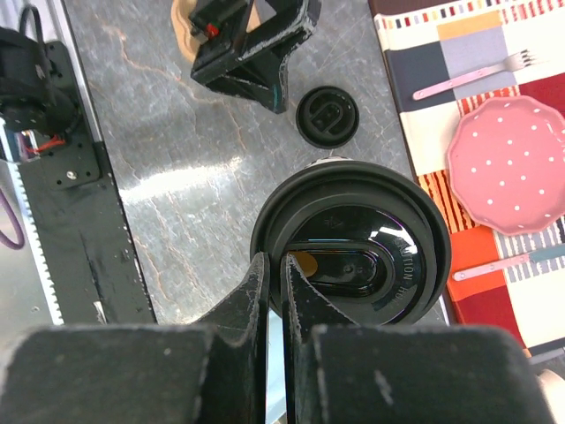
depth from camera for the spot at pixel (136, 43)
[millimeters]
482 millimeters.

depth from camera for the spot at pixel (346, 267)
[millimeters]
149 millimeters.

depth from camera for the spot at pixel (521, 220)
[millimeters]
486 millimeters.

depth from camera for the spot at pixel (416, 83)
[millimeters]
497 millimeters.

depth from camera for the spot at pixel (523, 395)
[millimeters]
30 millimeters.

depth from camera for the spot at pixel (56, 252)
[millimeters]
462 millimeters.

